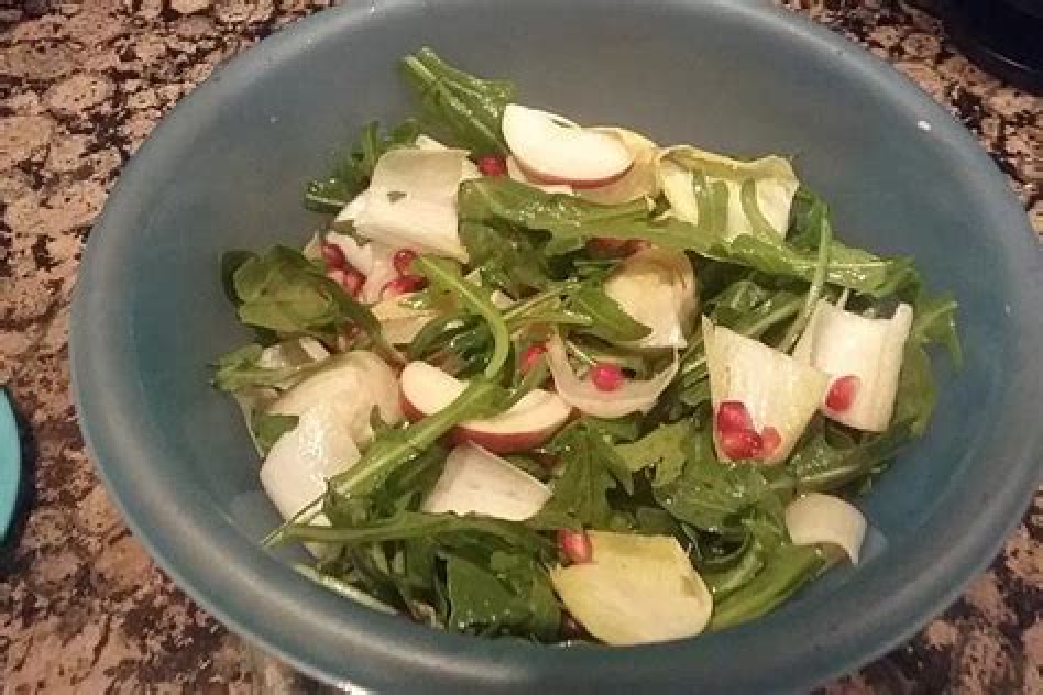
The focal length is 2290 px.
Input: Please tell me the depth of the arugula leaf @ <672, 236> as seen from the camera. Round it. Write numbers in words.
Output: seventy-two centimetres
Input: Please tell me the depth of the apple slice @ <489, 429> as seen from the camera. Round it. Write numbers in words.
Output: sixty-nine centimetres
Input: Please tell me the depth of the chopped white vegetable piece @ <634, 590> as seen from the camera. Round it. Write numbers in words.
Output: sixty-five centimetres
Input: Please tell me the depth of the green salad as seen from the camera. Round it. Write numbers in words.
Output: seventy-one centimetres
